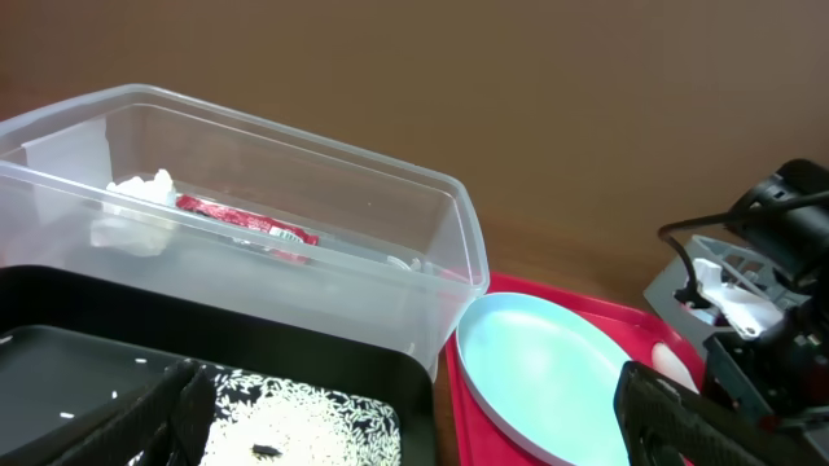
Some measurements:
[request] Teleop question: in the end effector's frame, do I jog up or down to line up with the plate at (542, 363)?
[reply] Move down.
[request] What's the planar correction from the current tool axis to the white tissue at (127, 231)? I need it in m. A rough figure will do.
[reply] Go 0.17m left and 0.03m down.
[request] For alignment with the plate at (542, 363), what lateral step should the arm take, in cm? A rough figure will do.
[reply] Probably 11cm right.
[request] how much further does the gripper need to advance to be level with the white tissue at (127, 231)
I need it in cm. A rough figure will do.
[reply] Still 15cm.
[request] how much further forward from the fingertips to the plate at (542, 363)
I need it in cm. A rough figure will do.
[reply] 22cm or so.
